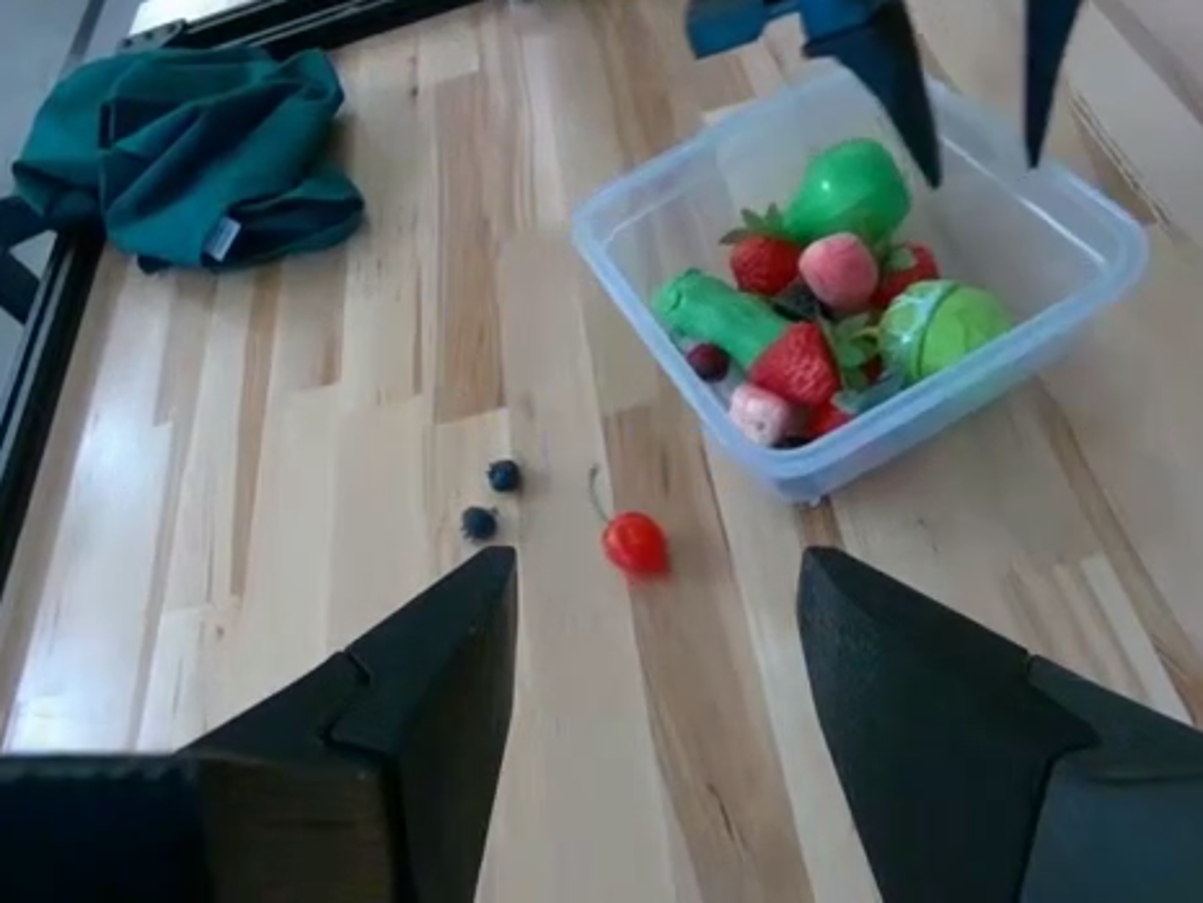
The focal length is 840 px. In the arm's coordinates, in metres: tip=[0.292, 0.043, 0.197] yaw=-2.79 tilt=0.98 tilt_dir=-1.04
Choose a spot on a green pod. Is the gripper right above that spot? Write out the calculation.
Green pod: pixel (728, 314)
Where the gripper would land: (795, 851)
Gap right in the image: about 0.002 m
Gap up in the image: about 0.199 m
Image right, in the arm's axes = (cos(yaw), sin(yaw)) = (cos(-2.79), sin(-2.79)) = (-0.939, -0.344)
Image up, in the arm's axes = (-sin(yaw), cos(yaw)) = (0.344, -0.939)
Move = gap right * image right + gap up * image up = 0.002 * (-0.939, -0.344) + 0.199 * (0.344, -0.939) = (0.067, -0.188) m
Target = tip + move = (0.292, 0.043) + (0.067, -0.188) = (0.359, -0.145) m
Length of the move = sqrt(0.067^2 + (-0.188)^2) = 0.200 m
Lined up (within 0.02 m)? 0.200 >= 0.02, so no
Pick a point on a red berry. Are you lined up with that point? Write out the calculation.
Red berry: pixel (635, 542)
Where the gripper would land: (795, 851)
Gap right in the image: about -0.047 m
Gap up in the image: about 0.111 m
Image right, in the arm's axes = (cos(yaw), sin(yaw)) = (cos(-2.79), sin(-2.79)) = (-0.939, -0.344)
Image up, in the arm's axes = (-sin(yaw), cos(yaw)) = (0.344, -0.939)
Move = gap right * image right + gap up * image up = -0.047 * (-0.939, -0.344) + 0.111 * (0.344, -0.939) = (0.082, -0.088) m
Target = tip + move = (0.292, 0.043) + (0.082, -0.088) = (0.374, -0.045) m
Length of the move = sqrt(0.082^2 + (-0.088)^2) = 0.120 m
Lined up (within 0.02 m)? 0.120 >= 0.02, so no
